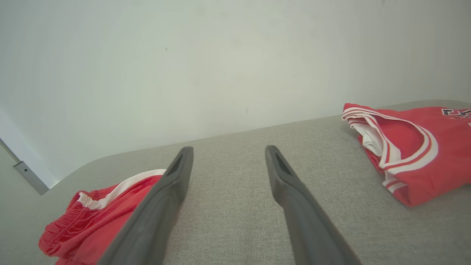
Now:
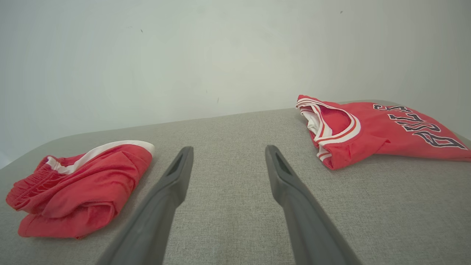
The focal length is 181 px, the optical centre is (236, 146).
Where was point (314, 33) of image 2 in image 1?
[352, 29]
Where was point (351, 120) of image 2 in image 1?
[423, 136]
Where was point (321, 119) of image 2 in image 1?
[383, 136]
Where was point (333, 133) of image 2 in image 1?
[403, 155]
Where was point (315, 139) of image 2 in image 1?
[381, 165]
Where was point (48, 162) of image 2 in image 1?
[79, 200]
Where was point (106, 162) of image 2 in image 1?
[136, 199]
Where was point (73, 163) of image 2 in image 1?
[104, 196]
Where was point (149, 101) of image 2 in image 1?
[178, 118]
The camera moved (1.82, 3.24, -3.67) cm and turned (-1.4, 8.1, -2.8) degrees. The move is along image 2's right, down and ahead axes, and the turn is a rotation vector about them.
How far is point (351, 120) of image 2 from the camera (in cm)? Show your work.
Same point in image 1: (423, 136)
Lens distortion: too large to triangulate
Depth ≈ 27.7 cm
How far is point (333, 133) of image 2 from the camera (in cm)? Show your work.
Same point in image 1: (403, 155)
Lens distortion: too large to triangulate
Depth ≈ 26.4 cm
